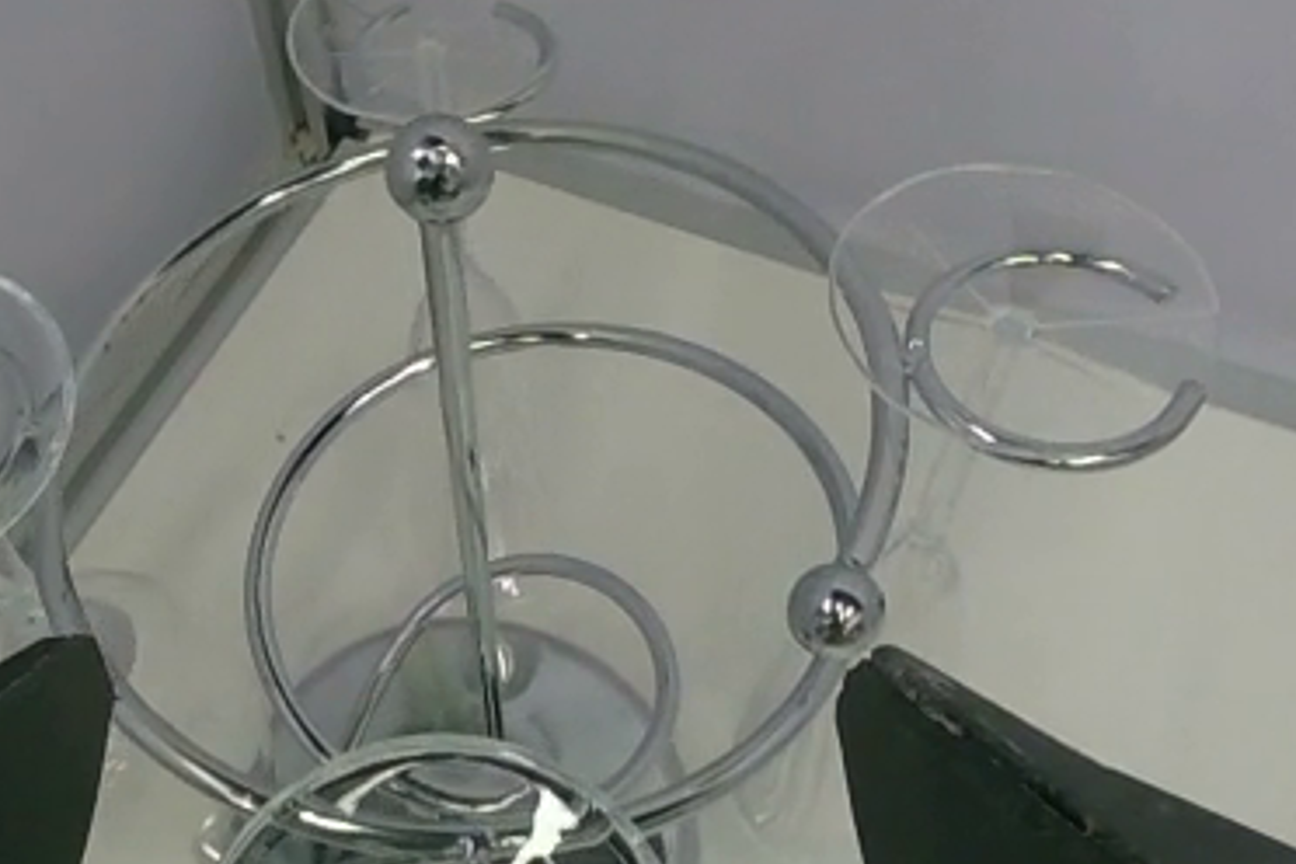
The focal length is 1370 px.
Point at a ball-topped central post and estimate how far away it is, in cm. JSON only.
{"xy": [444, 158], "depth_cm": 17.0}
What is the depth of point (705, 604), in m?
0.48
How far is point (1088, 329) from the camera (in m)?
0.22
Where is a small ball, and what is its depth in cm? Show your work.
Pixel: (837, 607)
Edges: (789, 609), (883, 609)
Apparent size = 883 − 789 = 94 px
Physical size ≈ 1.3 cm
Distance = focal length × physical size ÷ apparent size = 1370 × 1.3 ÷ 94 = 18.9 cm
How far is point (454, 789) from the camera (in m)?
0.20
